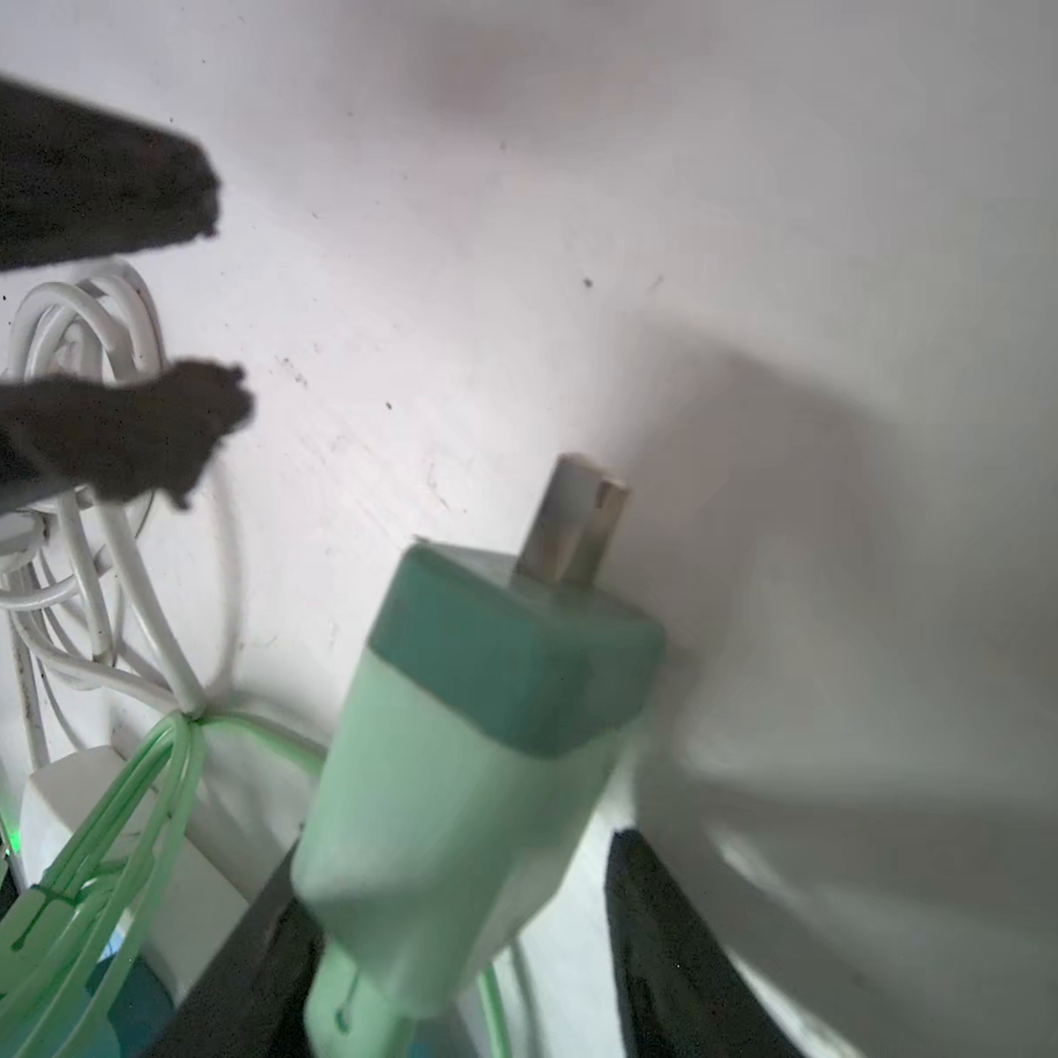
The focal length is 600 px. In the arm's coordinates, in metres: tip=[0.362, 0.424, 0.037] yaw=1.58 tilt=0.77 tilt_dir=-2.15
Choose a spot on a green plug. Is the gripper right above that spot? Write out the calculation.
Green plug: pixel (480, 697)
Where the gripper would land: (465, 858)
Gap right in the image ~ 0.019 m
Gap up in the image ~ 0.034 m
Image right, in the arm's axes = (cos(yaw), sin(yaw)) = (cos(1.58), sin(1.58)) = (-0.009, 1.000)
Image up, in the arm's axes = (-sin(yaw), cos(yaw)) = (-1.000, -0.009)
Move = gap right * image right + gap up * image up = 0.019 * (-0.009, 1.000) + 0.034 * (-1.000, -0.009) = (-0.034, 0.019) m
New position = tip + move = (0.362, 0.424) + (-0.034, 0.019) = (0.328, 0.443) m
Length of the move = sqrt((-0.034)**2 + 0.019**2) = 0.039 m
Lined up (within 0.02 m)? 0.039 >= 0.02, so no
